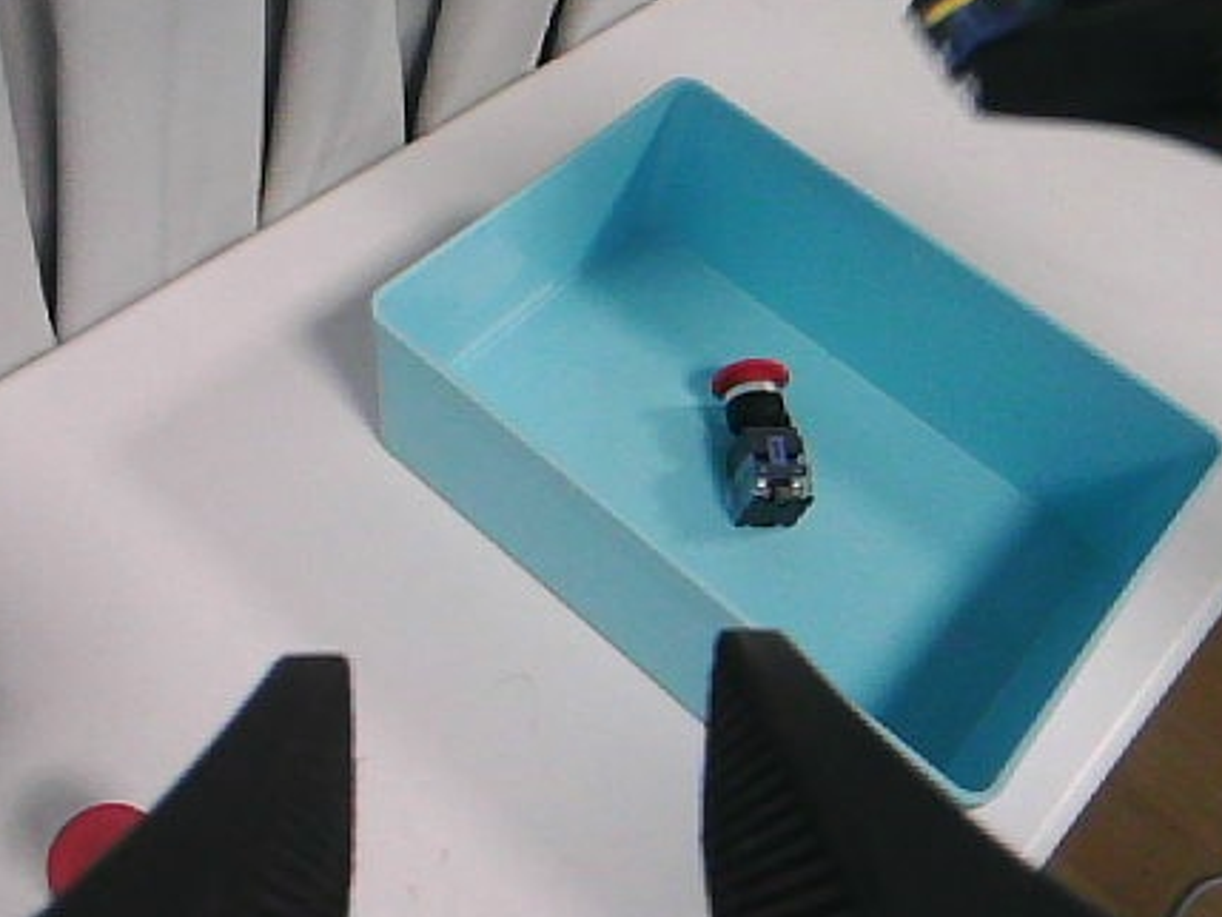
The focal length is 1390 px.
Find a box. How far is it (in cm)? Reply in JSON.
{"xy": [1001, 474], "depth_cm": 72.9}
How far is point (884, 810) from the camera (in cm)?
9.2
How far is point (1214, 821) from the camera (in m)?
1.497
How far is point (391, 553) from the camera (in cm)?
64.9
